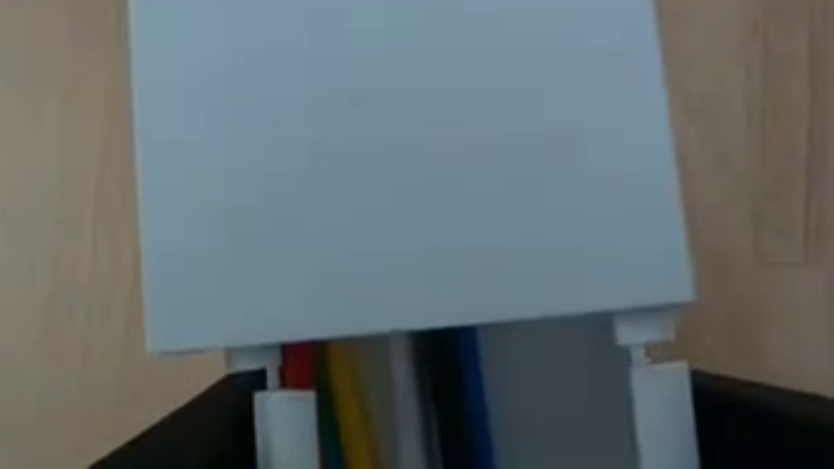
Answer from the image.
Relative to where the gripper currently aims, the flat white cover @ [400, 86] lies 0.9 centimeters to the left and 4.5 centimeters up.
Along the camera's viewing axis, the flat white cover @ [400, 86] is 8.1 centimeters out.
